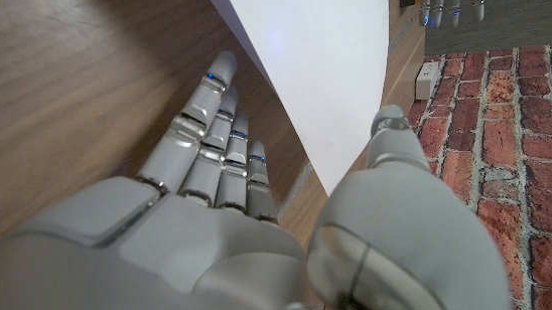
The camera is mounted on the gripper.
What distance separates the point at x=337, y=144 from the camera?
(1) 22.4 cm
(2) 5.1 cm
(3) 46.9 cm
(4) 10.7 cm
1

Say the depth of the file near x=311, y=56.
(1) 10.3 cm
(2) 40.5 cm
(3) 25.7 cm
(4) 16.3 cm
4

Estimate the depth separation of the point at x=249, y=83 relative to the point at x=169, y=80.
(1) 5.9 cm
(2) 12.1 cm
1

